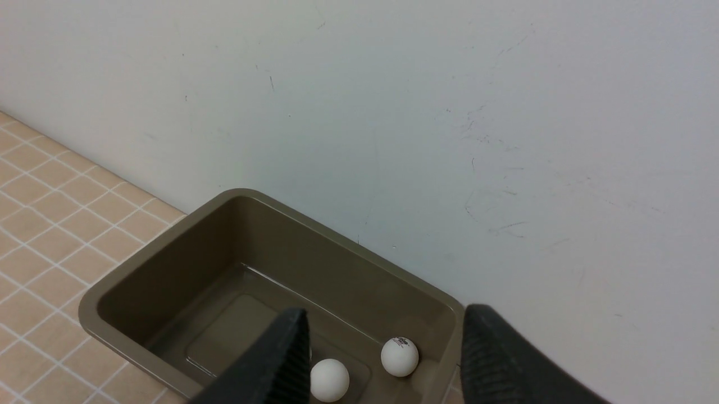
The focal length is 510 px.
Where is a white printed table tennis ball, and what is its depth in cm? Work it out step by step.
Location: (400, 355)
Endpoints: (391, 339), (408, 374)
Size in the image = √((408 - 391)² + (374 - 339)²) = 39 px
Actual size ≈ 3.9 cm
Distance = focal length × actual size / size in the image = 510 × 3.9 / 39 = 51.0 cm
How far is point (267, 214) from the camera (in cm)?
56.7
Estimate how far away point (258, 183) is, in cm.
57.5
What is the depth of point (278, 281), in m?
0.601
